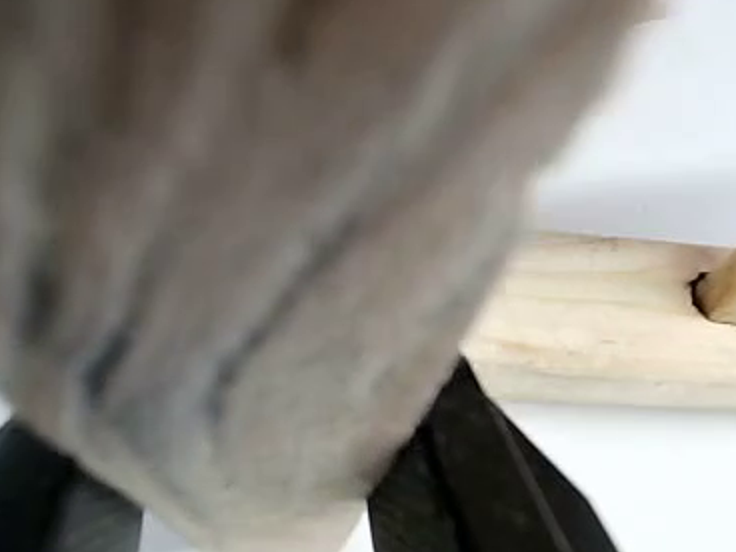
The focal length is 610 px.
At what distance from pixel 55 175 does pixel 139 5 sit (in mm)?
15

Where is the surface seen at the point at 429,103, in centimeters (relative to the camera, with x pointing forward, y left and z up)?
(4.7, -0.5, 1.3)

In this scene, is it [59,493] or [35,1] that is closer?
[35,1]

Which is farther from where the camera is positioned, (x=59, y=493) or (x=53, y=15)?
(x=59, y=493)

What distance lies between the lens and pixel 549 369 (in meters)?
0.156

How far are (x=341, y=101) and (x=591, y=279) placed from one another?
0.447 feet

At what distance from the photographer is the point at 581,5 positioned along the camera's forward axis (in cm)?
4.7

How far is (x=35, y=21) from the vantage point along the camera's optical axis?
3.8 cm

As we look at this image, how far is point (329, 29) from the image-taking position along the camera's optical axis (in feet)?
0.139

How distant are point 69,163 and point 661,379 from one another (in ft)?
0.500

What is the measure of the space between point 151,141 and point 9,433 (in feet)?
0.136

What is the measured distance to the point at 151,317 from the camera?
0.055 m

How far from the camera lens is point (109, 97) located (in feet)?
0.139

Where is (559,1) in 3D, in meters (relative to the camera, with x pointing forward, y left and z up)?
(0.046, -0.014, 0.020)

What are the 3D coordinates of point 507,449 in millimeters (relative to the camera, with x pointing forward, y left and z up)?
(69, -14, -18)

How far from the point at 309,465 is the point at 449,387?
0.018 metres

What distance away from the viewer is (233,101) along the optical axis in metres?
0.044

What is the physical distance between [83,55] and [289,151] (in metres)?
0.017

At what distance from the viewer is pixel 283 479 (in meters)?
0.071

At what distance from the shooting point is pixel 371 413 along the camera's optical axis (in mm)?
67
